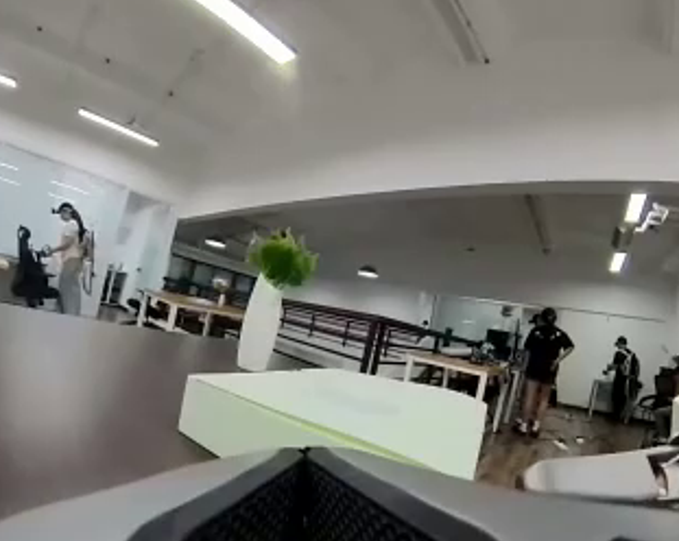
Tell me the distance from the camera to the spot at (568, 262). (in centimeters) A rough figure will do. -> About 572cm
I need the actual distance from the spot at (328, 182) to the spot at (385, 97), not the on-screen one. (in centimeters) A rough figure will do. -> About 113cm
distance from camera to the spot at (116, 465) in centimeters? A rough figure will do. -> About 19cm
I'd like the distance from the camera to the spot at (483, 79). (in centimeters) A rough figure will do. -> About 271cm
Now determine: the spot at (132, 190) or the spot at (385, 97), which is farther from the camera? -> The spot at (132, 190)
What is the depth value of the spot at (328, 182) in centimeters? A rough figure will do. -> About 363cm
